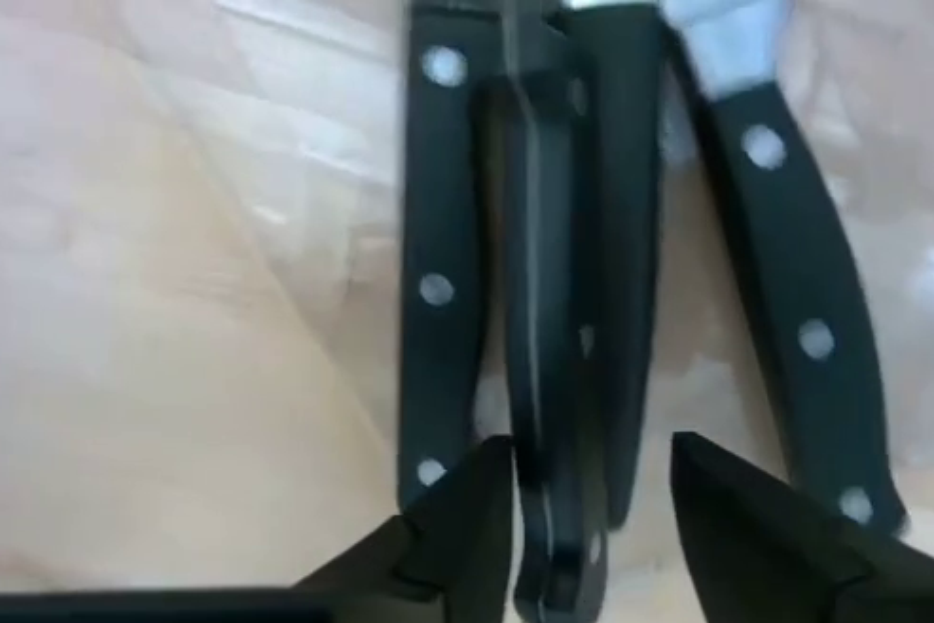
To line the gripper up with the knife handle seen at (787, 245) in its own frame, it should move 1.3 inches to the right and 1.4 inches up.
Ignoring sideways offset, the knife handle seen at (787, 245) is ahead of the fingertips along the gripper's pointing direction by 0.3 inches.
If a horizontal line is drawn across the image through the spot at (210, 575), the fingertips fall above it.
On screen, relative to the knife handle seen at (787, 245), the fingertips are lower.
